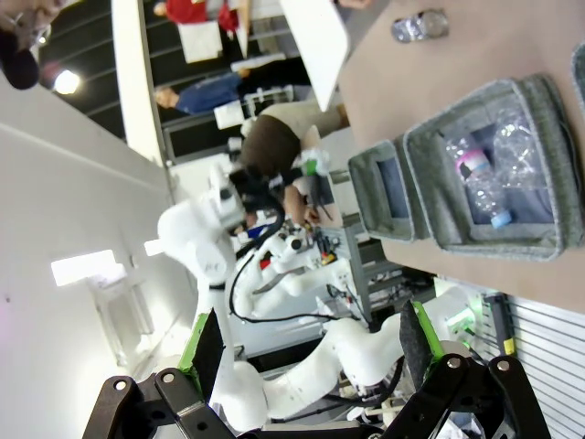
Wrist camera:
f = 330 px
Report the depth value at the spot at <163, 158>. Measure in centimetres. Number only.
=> 557.0
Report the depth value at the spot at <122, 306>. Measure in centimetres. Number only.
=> 283.1
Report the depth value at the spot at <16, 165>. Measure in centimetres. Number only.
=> 168.6
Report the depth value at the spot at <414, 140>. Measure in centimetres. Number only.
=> 54.3
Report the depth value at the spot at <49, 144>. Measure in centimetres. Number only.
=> 214.5
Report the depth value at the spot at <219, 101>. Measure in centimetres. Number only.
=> 305.7
